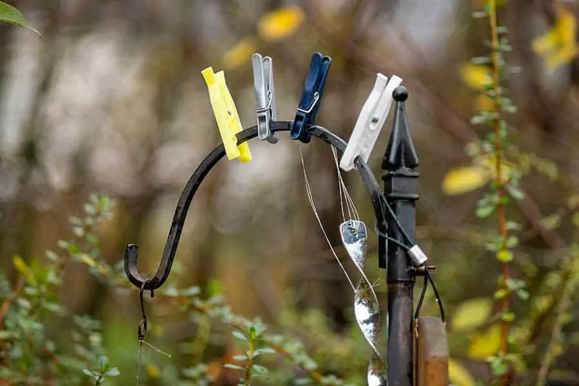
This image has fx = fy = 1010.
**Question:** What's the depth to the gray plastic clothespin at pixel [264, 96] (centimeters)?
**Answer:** around 76.8 cm

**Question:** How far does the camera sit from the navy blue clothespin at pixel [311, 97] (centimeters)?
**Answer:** around 75.2 cm

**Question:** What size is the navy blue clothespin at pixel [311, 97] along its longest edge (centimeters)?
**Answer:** around 6.5 cm

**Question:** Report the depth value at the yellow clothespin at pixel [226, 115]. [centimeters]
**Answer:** around 78.1 cm

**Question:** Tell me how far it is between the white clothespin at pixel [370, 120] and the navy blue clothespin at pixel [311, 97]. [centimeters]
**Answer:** around 5.4 cm

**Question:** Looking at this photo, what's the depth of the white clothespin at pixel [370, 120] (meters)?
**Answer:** around 0.725 m

